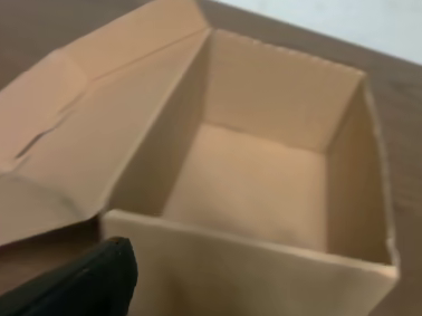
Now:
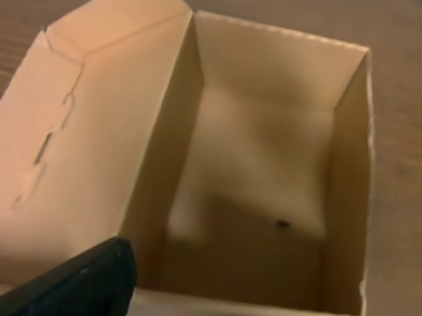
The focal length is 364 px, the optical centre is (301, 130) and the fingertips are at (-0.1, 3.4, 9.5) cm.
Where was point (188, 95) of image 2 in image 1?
[186, 119]
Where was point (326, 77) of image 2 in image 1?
[323, 108]
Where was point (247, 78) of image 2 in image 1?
[246, 110]
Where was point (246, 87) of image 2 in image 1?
[243, 122]
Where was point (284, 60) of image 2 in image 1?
[286, 85]
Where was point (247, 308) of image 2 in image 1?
[264, 244]
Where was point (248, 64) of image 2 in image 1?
[251, 91]
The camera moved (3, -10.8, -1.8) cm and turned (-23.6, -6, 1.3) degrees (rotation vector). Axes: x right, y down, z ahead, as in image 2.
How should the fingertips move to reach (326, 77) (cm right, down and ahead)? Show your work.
Same point in image 1: (323, 108)
Lens distortion: small
Without the rotation = (323, 108) rotated by (23.6, 6, -1.3) degrees = (365, -59)
Disparity in y = -59 - 77 = -136 px
Pixels from centre = -59 - 130 = -189 px
Depth = (focal length * move down - pixels from centre * move ahead) / disparity = (364 * (-10.8) - (-189) * (-1.8)) / (-136) = (-3931.2 - 340.2) / (-136) = -4271.4 / (-136) = 31.4 cm
Right of the camera = (x - centre x) * depth / focal length = (326 - 301) * 31.4 / 364 = 2.2 cm
Down from the camera = (y - centre y) * depth / focal length = (77 - 130) * 31.4 / 364 = -4.6 cm
From the fingertips = (right, down, depth) - fingertips = (2.2, -4.6, 31.4) - (-0.1, 3.4, 9.5) = (2.3, -8.0, 21.9) cm
Would the fingertips close on that exact spot? no
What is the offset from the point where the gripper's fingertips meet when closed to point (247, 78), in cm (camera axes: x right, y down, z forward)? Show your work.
Same point in image 1: (246, 110)
Lens distortion: small
Without the rotation = (246, 110) rotated by (23.6, 6, -1.3) degrees = (279, -51)
Disparity in y = -51 - 78 = -129 px
Pixels from centre = -51 - 130 = -181 px
Depth = (focal length * move down - pixels from centre * move ahead) / disparity = (364 * (-10.8) - (-181) * (-1.8)) / (-129) = (-3931.2 - 325.8) / (-129) = -4257 / (-129) = 33.0 cm
Right of the camera = (x - centre x) * depth / focal length = (247 - 301) * 33.0 / 364 = -4.9 cm
Down from the camera = (y - centre y) * depth / focal length = (78 - 130) * 33.0 / 364 = -4.7 cm
From the fingertips = (right, down, depth) - fingertips = (-4.9, -4.7, 33.0) - (-0.1, 3.4, 9.5) = (-4.8, -8.1, 23.5) cm
Would the fingertips close on that exact spot? no
